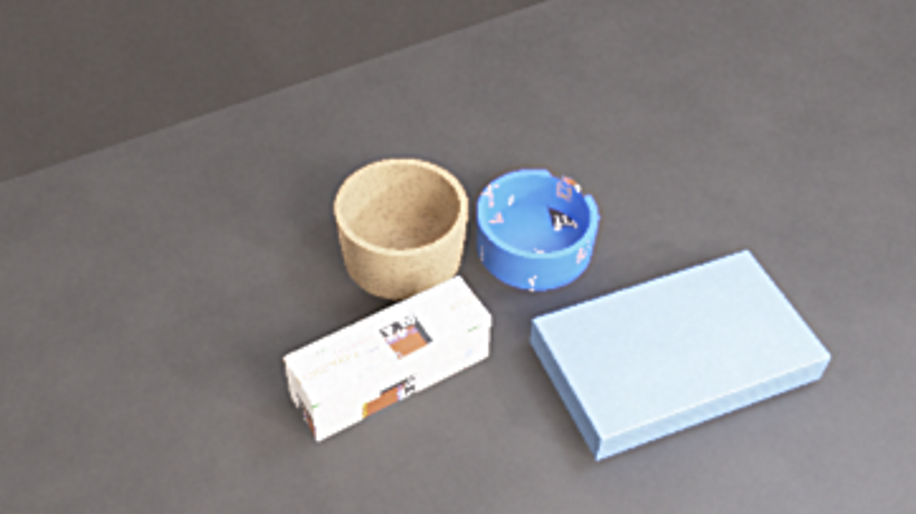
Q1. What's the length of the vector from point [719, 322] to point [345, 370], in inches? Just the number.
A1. 8.4

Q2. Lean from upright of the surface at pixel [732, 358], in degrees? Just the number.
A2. 90

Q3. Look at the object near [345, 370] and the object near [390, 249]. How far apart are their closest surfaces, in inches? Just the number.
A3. 0.8

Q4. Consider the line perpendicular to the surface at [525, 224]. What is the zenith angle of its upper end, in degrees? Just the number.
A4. 0

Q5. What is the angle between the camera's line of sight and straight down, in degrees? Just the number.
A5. 40

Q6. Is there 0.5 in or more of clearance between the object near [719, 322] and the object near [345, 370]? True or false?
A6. True.

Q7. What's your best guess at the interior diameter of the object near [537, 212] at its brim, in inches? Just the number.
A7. 2.6

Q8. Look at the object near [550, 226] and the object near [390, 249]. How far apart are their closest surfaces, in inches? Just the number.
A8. 0.3

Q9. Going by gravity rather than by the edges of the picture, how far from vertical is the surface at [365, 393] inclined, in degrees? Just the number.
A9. 1

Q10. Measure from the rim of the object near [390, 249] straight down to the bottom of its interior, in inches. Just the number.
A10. 1.6

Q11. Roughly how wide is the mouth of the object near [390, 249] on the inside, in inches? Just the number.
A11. 2.8

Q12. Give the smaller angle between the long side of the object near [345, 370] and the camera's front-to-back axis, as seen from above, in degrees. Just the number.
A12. 56

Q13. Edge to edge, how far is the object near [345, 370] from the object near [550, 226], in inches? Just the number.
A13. 1.5

